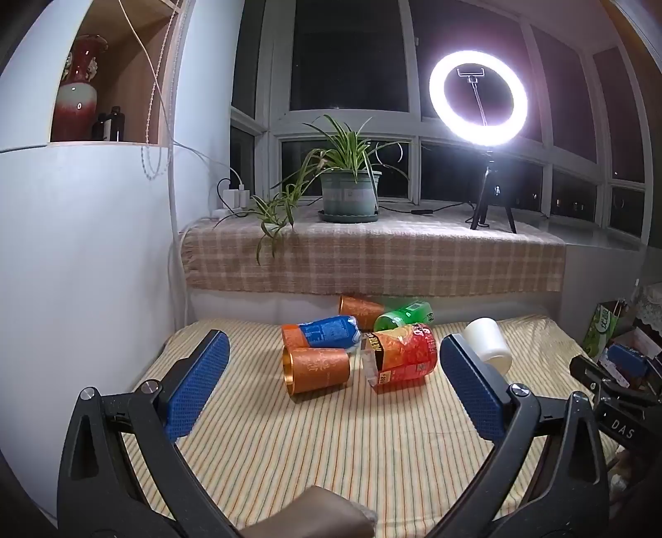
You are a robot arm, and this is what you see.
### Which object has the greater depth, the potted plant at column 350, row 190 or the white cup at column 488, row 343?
the potted plant

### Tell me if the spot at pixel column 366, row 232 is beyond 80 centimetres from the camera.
no

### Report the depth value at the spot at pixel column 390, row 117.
about 104 centimetres

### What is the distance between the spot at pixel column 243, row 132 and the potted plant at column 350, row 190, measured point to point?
about 70 centimetres

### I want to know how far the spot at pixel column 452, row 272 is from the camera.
about 48 centimetres

